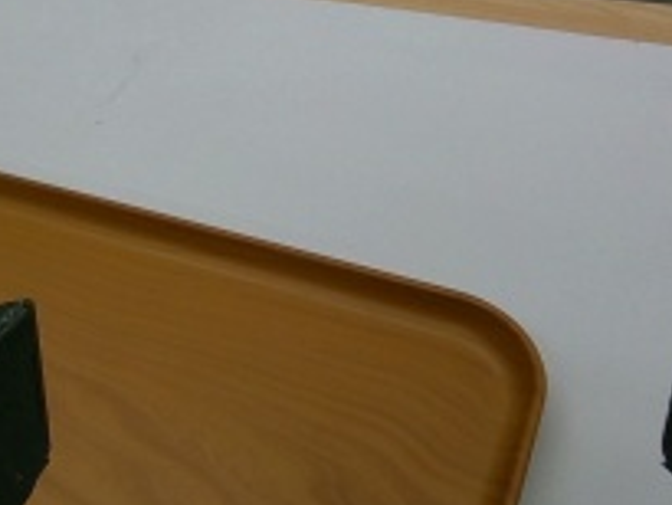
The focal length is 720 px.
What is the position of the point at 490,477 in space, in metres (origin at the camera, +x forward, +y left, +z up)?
(0.198, -0.043, -0.063)

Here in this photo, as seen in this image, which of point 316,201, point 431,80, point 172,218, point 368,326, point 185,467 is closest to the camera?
point 185,467

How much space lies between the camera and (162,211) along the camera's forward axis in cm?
29.3

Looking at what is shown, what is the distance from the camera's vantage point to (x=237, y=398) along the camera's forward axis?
220 millimetres

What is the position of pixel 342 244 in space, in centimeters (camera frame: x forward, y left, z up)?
(27.5, -0.2, 0.3)

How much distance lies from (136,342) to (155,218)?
0.056 m

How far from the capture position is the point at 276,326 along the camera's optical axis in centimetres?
24.2

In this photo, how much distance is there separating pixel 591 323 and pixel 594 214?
5.7 centimetres

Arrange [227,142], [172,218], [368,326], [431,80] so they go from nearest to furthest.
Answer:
1. [368,326]
2. [172,218]
3. [227,142]
4. [431,80]

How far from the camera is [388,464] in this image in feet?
0.665

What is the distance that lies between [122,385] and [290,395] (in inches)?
2.15

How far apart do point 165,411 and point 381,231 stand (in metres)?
0.111

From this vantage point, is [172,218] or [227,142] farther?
[227,142]

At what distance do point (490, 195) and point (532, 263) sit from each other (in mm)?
41

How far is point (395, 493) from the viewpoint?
0.196m

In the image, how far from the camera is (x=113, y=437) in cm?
21.0

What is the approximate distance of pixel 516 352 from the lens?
224 millimetres

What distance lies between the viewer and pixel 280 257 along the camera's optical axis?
0.845 feet

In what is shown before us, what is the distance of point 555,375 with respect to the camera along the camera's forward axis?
8.97 inches

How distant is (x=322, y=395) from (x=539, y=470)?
66 millimetres

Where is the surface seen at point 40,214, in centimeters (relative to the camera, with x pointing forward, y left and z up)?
(28.9, 12.3, 1.6)

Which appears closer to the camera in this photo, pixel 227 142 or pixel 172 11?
pixel 227 142

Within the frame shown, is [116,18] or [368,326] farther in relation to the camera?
[116,18]
